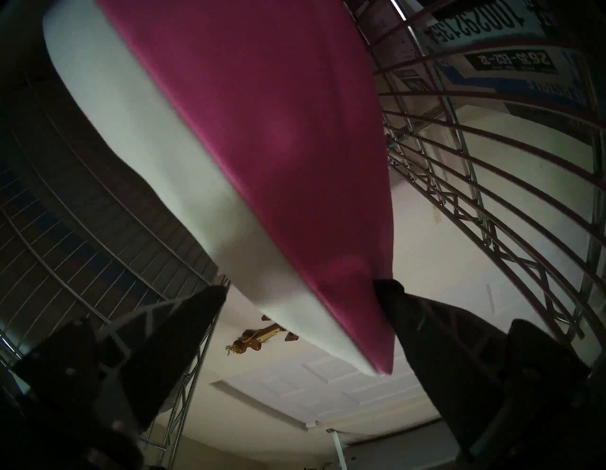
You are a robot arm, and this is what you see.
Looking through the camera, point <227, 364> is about 0.925m away.
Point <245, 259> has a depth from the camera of 0.083m.
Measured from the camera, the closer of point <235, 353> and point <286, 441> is point <235, 353>.
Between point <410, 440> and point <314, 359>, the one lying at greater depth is point <410, 440>.
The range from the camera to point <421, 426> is 1.365m.
